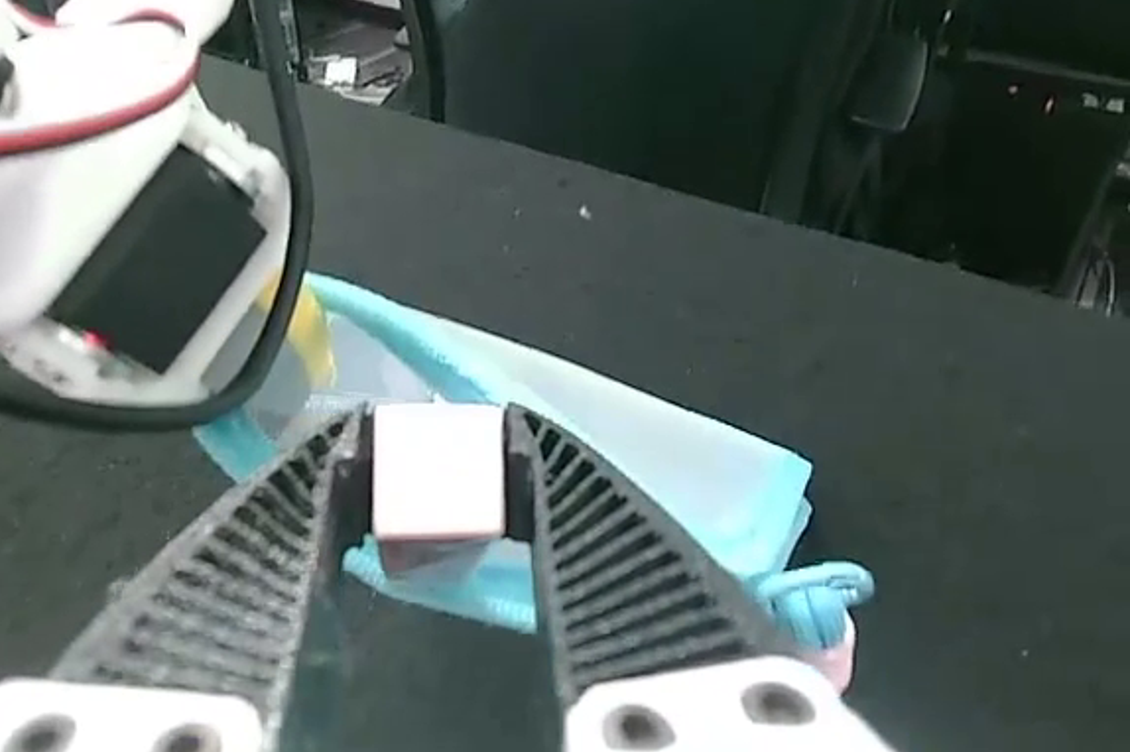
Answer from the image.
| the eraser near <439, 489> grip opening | 2 cm |
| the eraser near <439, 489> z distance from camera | 12 cm |
